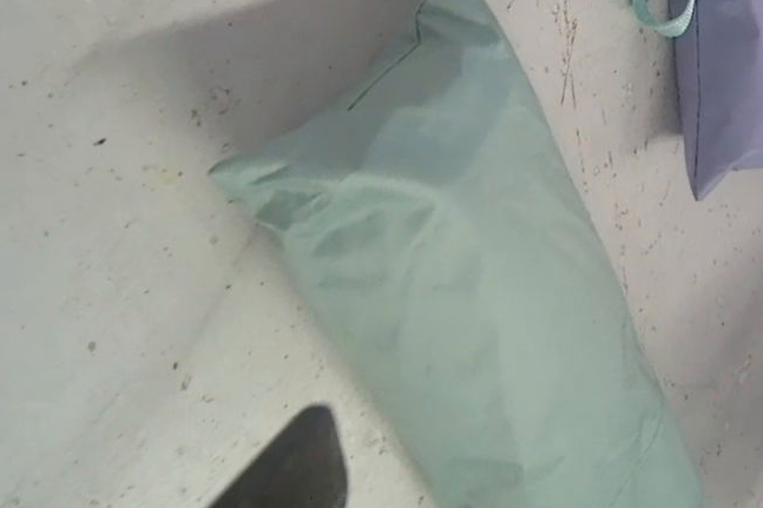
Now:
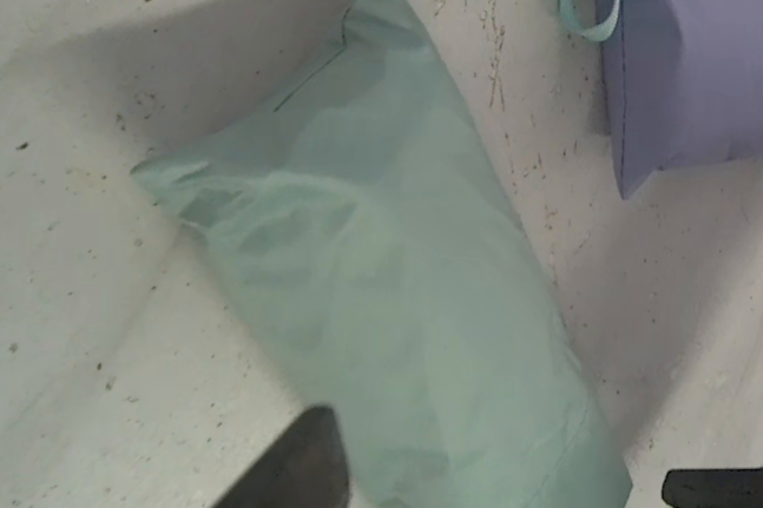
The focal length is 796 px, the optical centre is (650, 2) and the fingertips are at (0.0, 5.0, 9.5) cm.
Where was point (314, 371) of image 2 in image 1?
[388, 376]
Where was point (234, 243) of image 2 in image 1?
[309, 246]
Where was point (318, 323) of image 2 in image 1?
[394, 328]
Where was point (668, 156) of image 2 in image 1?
[742, 156]
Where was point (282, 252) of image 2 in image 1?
[358, 256]
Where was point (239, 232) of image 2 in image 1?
[315, 235]
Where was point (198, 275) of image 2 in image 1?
[273, 275]
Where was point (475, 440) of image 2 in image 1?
[550, 450]
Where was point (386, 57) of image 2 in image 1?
[462, 54]
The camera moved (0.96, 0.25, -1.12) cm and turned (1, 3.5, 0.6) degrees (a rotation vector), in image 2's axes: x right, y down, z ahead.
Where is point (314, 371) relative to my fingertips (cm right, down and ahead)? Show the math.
In image 1: (388, 376)
Lens distortion: small
Without the rotation = (388, 376) rotated by (-1, -3.5, -0.6) degrees = (335, 405)
Shift in y = 405 - 371 = 34 px
Pixels from centre = 405 - 2 = 403 px
Depth = (focal length · move down - pixels from centre · move ahead) / shift = (796 · 0.25 - 403 · (-1.12)) / 34 = (199 - (-451.36)) / 34 = 650.36 / 34 = 19.1 cm
Right of the camera ≈ -8.1 cm
Down from the camera ≈ 8.3 cm
Offset = (right, down, depth) - fingertips = (-8.1, 8.3, 19.1) - (0.0, 5.0, 9.5) = (-8.1, 3.3, 9.6) cm
Between the fingers? no
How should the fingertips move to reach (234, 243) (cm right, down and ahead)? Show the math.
In image 1: (309, 246)
Lens distortion: small
Without the rotation = (309, 246) rotated by (-1, -3.5, -0.6) degrees = (250, 273)
Shift in y = 273 - 243 = 30 px
Pixels from centre = 273 - 2 = 271 px
Depth = (focal length · move down - pixels from centre · move ahead) / shift = (796 · 0.25 - 271 · (-1.12)) / 30 = (199 - (-303.52)) / 30 = 502.52 / 30 = 16.8 cm
Right of the camera ≈ -8.8 cm
Down from the camera ≈ 4.8 cm
Offset = (right, down, depth) - fingertips = (-8.8, 4.8, 16.8) - (0.0, 5.0, 9.5) = (-8.8, -0.2, 7.3) cm
Between the fingers? no
